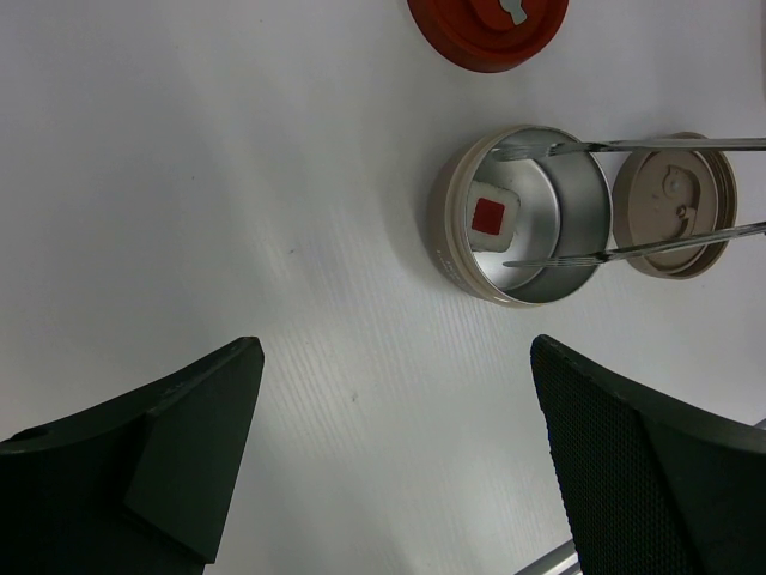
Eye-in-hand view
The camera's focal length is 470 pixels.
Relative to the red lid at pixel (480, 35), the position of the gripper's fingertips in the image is lower.
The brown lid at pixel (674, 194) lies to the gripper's right.
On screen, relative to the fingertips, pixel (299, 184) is higher.
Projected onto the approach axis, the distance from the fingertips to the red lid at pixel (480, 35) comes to 242 millimetres.
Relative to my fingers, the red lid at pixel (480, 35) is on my right.
